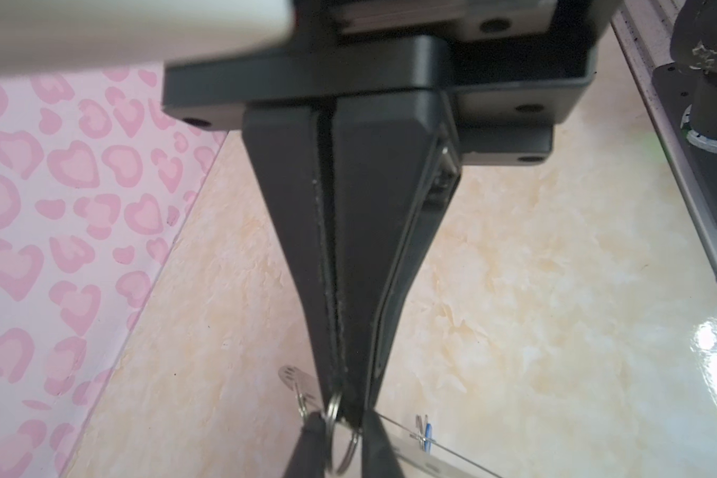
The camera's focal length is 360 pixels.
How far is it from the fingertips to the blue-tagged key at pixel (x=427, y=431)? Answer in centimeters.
24.9 cm

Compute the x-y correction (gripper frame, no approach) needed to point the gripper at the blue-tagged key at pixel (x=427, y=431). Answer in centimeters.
right by 7.7 cm, down by 19.5 cm

